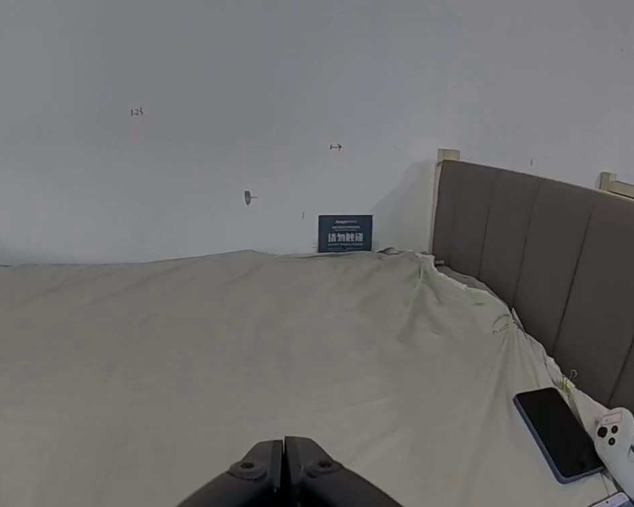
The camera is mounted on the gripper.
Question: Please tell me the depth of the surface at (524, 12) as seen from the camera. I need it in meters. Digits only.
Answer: 1.093

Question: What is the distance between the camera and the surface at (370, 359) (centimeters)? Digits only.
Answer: 61.0

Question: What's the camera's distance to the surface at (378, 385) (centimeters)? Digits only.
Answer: 54.2

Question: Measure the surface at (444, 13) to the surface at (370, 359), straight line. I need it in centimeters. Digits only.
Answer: 112.5

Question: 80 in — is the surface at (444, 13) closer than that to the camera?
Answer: Yep

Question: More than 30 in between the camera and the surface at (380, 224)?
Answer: Yep

